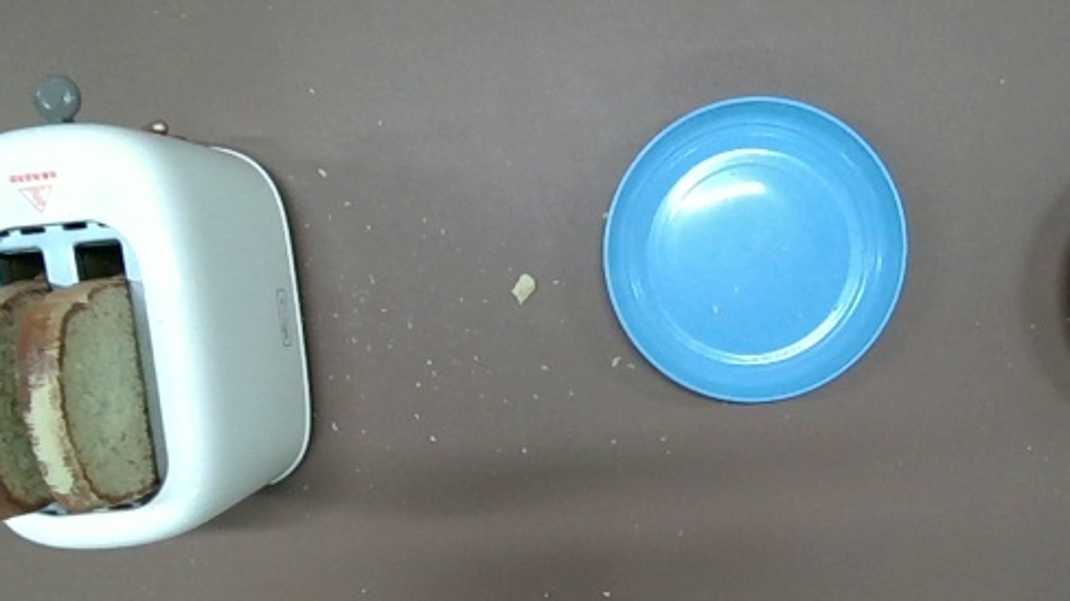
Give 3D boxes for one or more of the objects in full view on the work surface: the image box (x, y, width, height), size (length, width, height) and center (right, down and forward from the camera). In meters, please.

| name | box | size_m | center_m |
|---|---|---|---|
| blue plate | [605, 97, 303, 307] | [0.195, 0.192, 0.019] | [0.146, -0.032, 0.569] |

